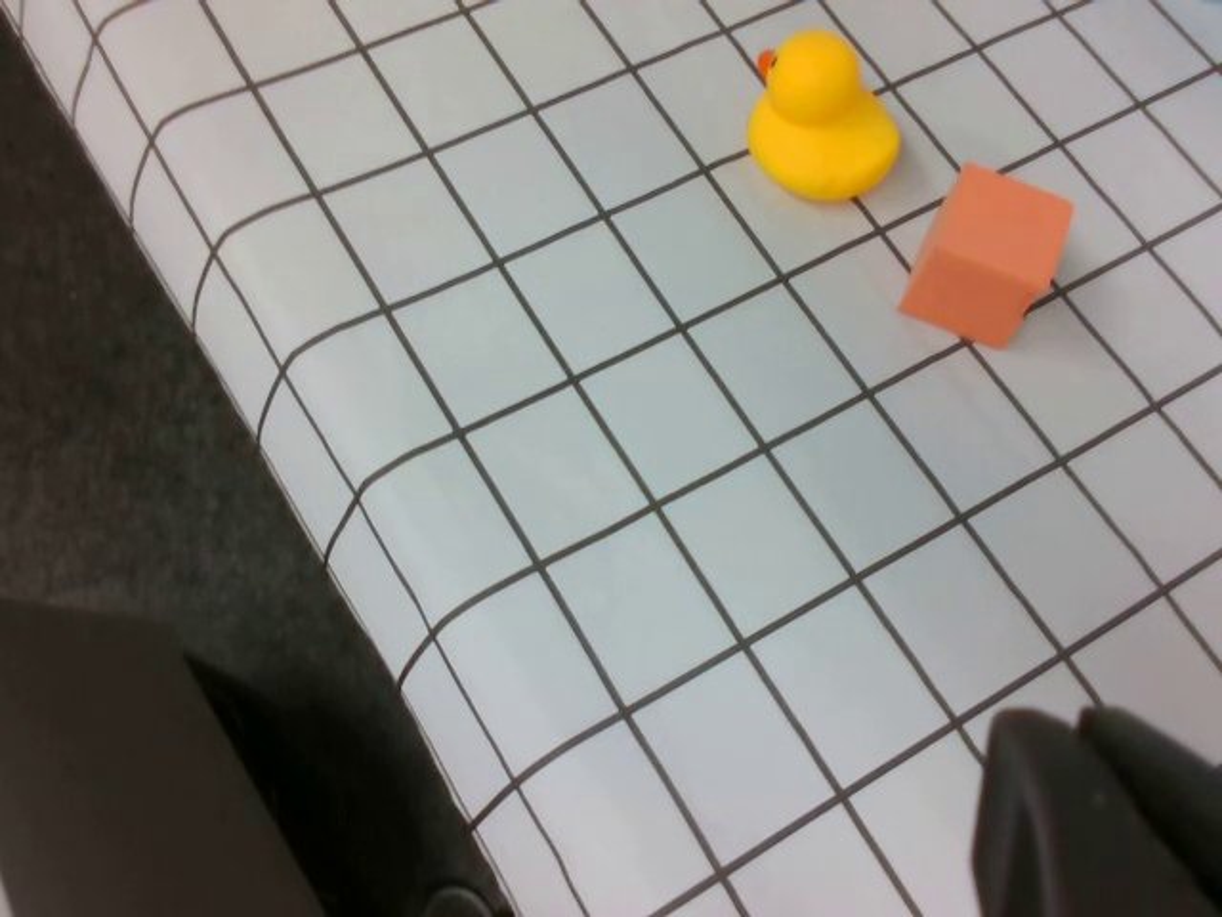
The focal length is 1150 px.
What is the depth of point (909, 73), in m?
0.423
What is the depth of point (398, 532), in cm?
34.7
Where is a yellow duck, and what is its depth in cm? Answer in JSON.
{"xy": [823, 127], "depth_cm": 37.9}
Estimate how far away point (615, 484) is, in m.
0.353
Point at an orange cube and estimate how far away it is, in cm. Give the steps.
Pixel: (986, 251)
Edges: (957, 335), (1020, 182)
Size in the image = √((1020 - 957)² + (335 - 182)²) = 165 px
Actual size ≈ 5.1 cm
Depth = focal length × actual size / size in the image = 1150 × 5.1 / 165 = 35.5 cm
